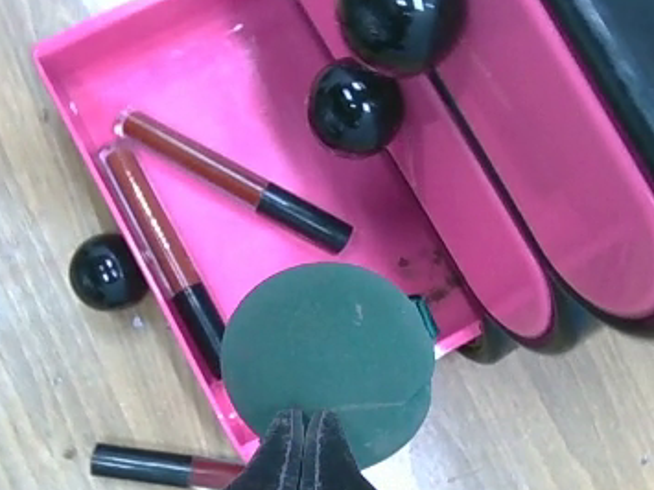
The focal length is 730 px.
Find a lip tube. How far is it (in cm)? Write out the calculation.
Location: (273, 201)
Opposite edges: (120, 118), (347, 241)
Apparent size = sqrt((347 - 120)^2 + (241 - 118)^2) = 258 px
True size ≈ 10.4 cm
Depth = focal length * true size / apparent size = 730 * 10.4 / 258 = 29.4 cm
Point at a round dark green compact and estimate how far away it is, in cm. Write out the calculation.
Location: (327, 338)
Opposite edges: (227, 326), (430, 388)
Apparent size = sqrt((430 - 227)^2 + (388 - 326)^2) = 212 px
True size ≈ 4.4 cm
Depth = focal length * true size / apparent size = 730 * 4.4 / 212 = 15.2 cm
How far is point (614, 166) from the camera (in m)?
0.150
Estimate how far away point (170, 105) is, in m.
0.298
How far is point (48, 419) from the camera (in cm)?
29.0
